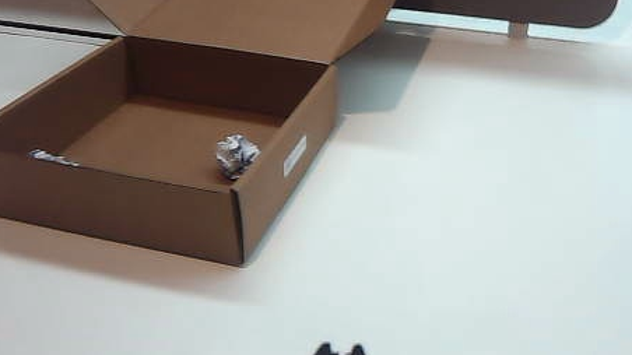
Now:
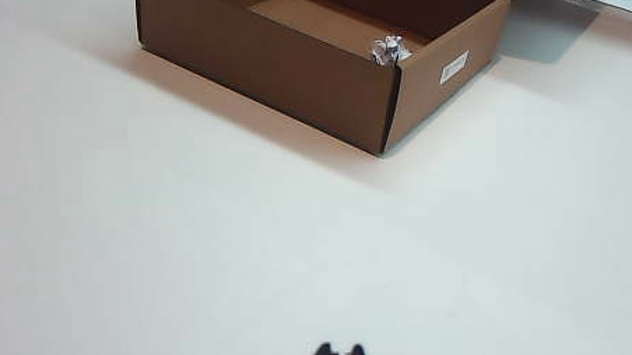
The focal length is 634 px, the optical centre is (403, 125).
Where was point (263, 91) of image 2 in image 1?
[117, 232]
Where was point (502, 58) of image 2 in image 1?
[346, 117]
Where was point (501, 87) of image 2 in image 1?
[348, 150]
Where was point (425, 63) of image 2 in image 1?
[262, 171]
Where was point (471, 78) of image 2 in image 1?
[319, 151]
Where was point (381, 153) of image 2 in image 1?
[242, 262]
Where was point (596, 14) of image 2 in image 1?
[427, 40]
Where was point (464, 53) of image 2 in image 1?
[302, 138]
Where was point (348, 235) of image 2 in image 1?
out of view
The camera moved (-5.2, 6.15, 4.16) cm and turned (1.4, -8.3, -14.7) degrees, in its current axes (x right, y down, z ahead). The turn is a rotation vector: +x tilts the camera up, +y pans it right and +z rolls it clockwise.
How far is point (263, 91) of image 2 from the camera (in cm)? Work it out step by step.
Match in image 1: (117, 232)
Lens distortion: small
Without the rotation = (117, 232) rotated by (-1.4, 8.3, 14.7) degrees = (202, 181)
Shift in y = 181 - 91 = 90 px
Pixels from centre = 181 - 125 = 56 px
Depth = (focal length · move down - pixels from centre · move ahead) / shift = (634 · 6.15 - 56 · 4.16) / 90 = (3899.1 - 232.96) / 90 = 3666.14 / 90 = 40.7 cm
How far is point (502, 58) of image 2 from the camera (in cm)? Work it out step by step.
Match in image 1: (346, 117)
Lens distortion: small
Without the rotation = (346, 117) rotated by (-1.4, 8.3, 14.7) degrees = (439, 130)
Shift in y = 130 - 58 = 72 px
Pixels from centre = 130 - 125 = 5 px
Depth = (focal length · move down - pixels from centre · move ahead) / shift = (634 · 6.15 - 5 · 4.16) / 72 = (3899.1 - 20.8) / 72 = 3878.3 / 72 = 53.9 cm
